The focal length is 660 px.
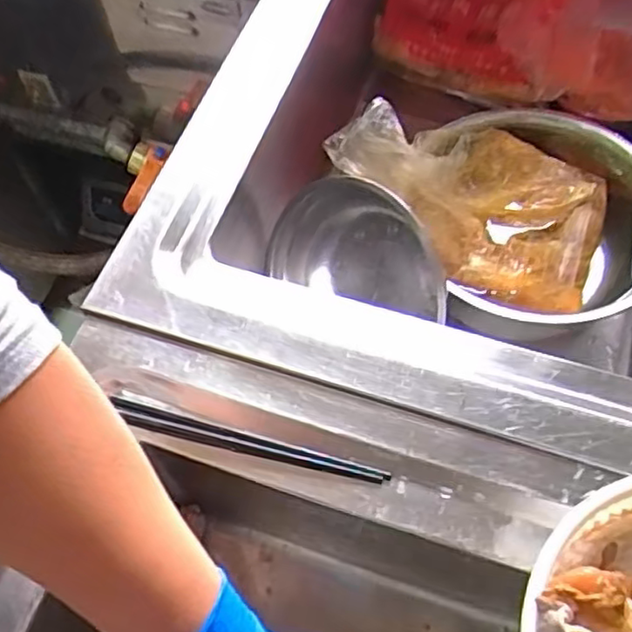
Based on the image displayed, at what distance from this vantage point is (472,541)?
0.417 metres

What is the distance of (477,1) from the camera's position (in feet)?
3.298

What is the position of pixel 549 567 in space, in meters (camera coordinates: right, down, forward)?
(0.119, 0.128, 0.332)

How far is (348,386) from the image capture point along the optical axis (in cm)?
46.7

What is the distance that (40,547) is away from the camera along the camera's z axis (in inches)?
11.23

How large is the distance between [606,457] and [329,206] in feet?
1.261

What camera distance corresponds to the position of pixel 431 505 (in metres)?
0.430

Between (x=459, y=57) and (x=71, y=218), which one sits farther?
(x=71, y=218)

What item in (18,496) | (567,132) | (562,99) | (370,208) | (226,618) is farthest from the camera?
(562,99)

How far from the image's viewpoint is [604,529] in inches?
14.57

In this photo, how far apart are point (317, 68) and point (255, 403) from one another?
0.664 m

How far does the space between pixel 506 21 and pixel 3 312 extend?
0.979m

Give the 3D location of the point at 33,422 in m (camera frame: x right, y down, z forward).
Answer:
(-0.114, 0.043, 0.266)

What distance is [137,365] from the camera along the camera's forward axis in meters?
0.478

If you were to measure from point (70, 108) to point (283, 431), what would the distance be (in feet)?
2.492

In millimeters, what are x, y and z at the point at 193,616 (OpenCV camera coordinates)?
(-56, 137, 298)

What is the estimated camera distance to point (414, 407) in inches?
18.03

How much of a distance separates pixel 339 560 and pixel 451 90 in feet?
2.280

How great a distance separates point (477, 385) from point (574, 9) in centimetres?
77.3

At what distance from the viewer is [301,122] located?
3.362 ft

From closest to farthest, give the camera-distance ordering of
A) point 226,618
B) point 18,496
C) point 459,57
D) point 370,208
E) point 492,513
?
point 18,496 → point 226,618 → point 492,513 → point 370,208 → point 459,57

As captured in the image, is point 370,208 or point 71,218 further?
point 71,218

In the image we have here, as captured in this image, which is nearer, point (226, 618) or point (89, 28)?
point (226, 618)
